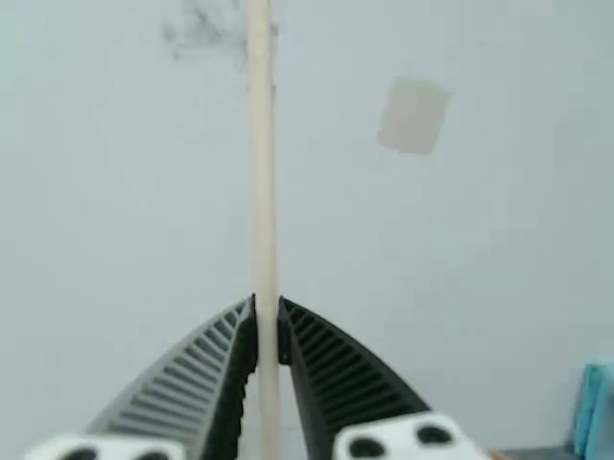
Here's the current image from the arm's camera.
In this picture, how far from the camera is the pale wall @ (460, 248)?
Answer: 16.8 in
In this picture, how far from the camera is pixel (124, 278)?
Answer: 14.8 in
In this picture, how far from the camera is pixel (588, 199)?
Answer: 17.3 in
In this picture, how far from the camera is pixel (568, 71)?
Answer: 15.4 in
